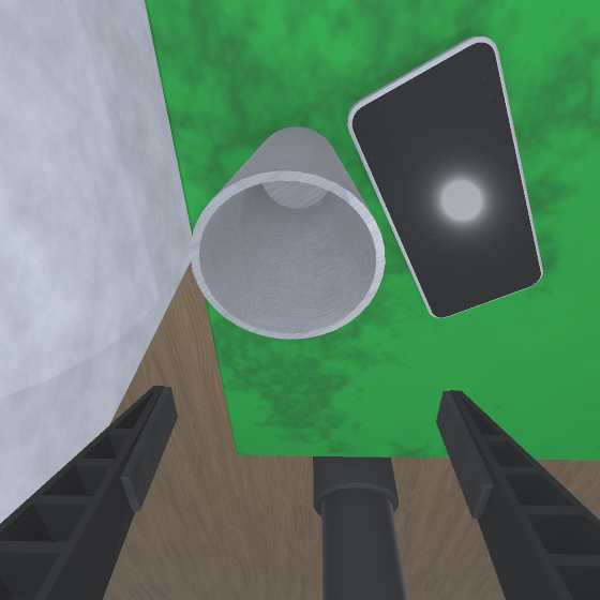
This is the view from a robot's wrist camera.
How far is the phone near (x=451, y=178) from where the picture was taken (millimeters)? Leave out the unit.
210
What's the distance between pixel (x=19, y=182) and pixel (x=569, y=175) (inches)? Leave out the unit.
15.1
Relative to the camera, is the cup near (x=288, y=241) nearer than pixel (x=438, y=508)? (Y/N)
Y
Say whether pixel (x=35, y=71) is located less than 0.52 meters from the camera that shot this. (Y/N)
Y
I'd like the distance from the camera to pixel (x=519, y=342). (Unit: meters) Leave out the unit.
0.291
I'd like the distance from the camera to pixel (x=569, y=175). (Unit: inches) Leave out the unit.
8.5
